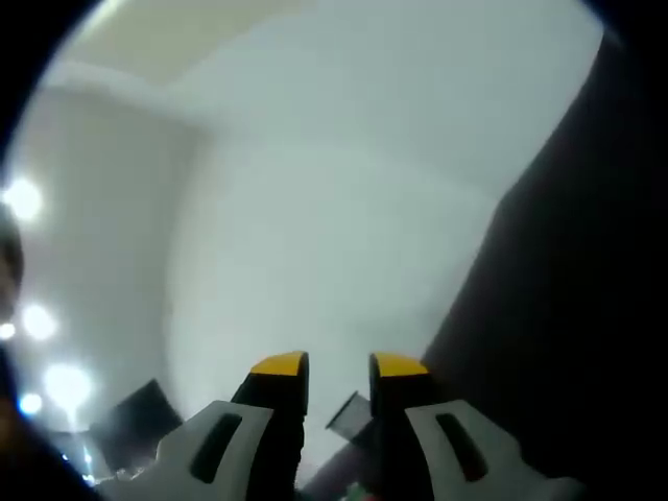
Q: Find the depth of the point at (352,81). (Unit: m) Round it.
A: 0.27 metres.
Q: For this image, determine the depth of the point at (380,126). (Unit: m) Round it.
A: 0.40 metres.
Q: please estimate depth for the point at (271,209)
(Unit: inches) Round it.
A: 31 inches.
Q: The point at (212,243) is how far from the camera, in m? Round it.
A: 0.97 metres.
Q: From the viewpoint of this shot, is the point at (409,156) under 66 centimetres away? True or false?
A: True.
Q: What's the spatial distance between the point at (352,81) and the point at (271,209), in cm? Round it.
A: 59 centimetres.
